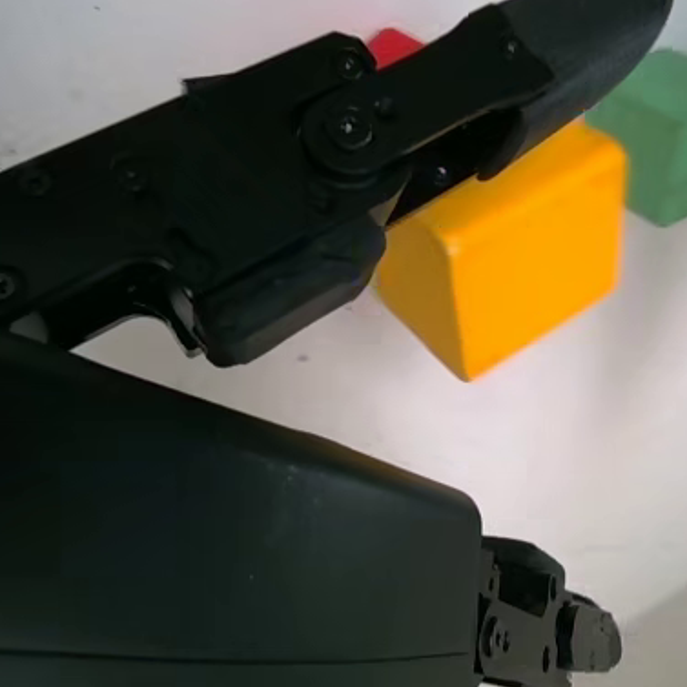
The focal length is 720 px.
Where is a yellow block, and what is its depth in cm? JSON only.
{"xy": [518, 250], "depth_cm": 14.2}
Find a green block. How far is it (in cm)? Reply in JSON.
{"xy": [676, 135], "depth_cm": 25.0}
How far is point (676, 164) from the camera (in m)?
0.256
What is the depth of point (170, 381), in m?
0.242
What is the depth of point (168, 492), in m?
0.061
